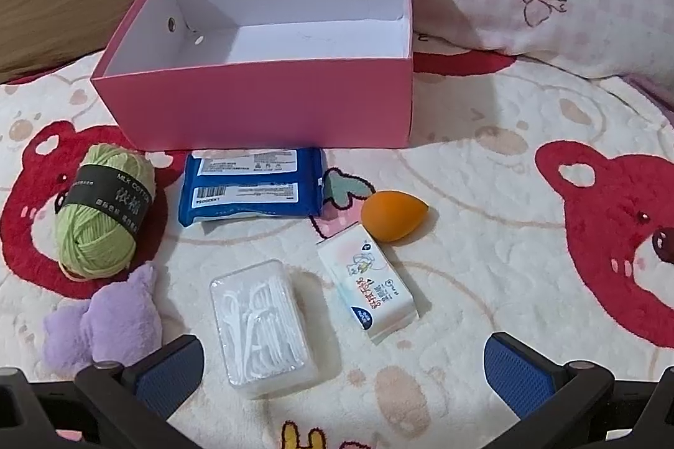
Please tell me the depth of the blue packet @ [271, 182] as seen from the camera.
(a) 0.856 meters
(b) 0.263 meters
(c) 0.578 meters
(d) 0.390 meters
d
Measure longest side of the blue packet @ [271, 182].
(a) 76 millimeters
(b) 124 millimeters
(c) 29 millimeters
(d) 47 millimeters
b
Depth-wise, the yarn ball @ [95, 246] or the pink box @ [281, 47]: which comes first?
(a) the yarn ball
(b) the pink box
a
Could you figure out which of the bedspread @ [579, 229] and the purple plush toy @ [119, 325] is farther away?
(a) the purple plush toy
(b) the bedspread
b
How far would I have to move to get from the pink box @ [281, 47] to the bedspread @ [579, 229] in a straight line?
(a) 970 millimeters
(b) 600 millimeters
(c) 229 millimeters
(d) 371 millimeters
d
